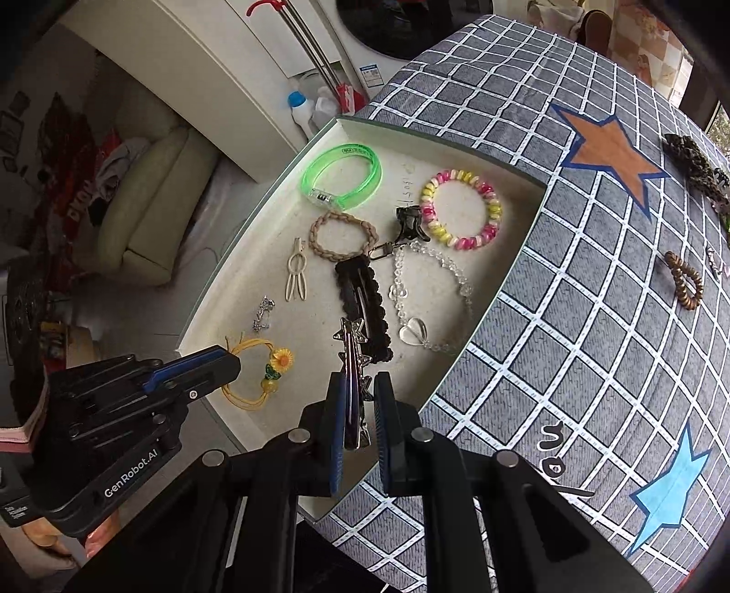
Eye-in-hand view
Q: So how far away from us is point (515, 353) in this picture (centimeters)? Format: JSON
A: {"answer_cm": 17.0}
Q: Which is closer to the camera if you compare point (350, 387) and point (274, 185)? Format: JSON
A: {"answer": "point (350, 387)"}
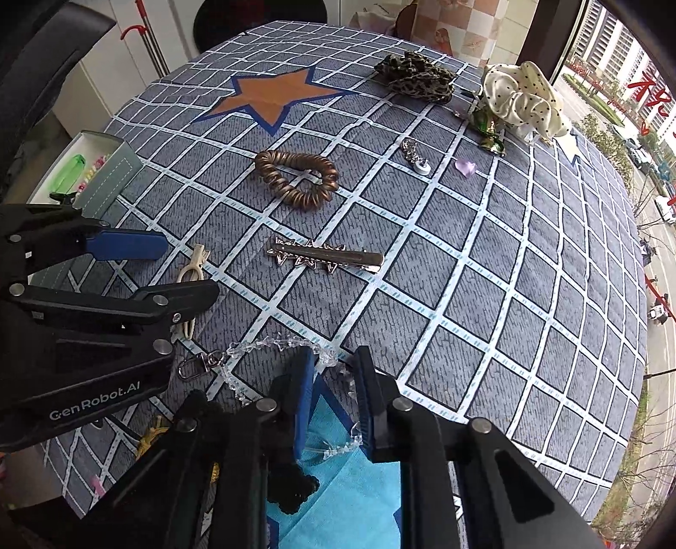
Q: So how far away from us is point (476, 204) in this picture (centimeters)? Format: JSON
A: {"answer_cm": 16.4}
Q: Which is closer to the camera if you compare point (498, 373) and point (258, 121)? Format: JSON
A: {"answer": "point (498, 373)"}
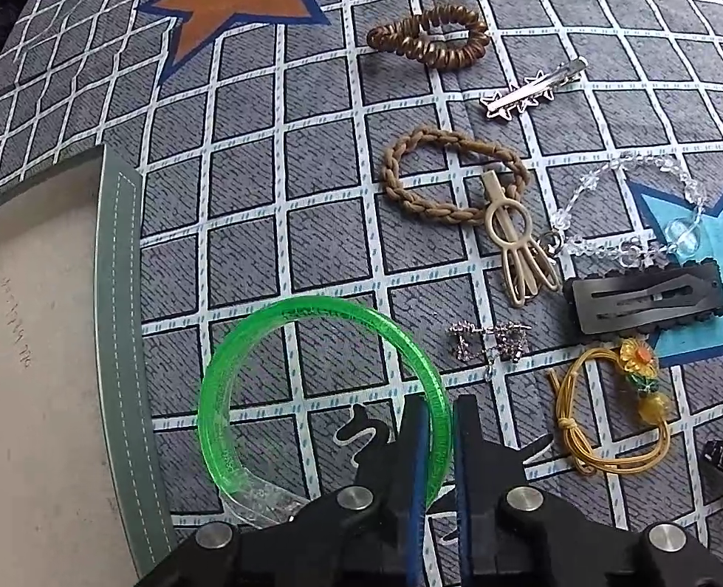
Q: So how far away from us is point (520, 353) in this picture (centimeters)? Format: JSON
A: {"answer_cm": 16.5}
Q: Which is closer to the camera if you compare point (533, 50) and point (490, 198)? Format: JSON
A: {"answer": "point (490, 198)"}
